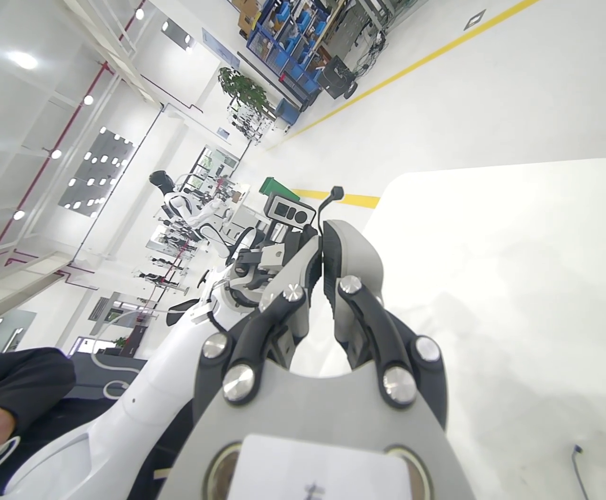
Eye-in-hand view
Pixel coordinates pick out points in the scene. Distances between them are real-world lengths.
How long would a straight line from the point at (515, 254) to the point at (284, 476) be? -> 0.359 meters
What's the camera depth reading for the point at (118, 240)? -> 5.670 meters
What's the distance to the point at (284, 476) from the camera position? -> 0.045 meters
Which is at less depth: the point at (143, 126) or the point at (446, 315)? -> the point at (446, 315)
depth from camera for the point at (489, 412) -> 0.234 meters
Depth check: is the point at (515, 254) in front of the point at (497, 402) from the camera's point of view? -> no
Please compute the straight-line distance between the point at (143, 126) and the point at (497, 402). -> 8.248 meters
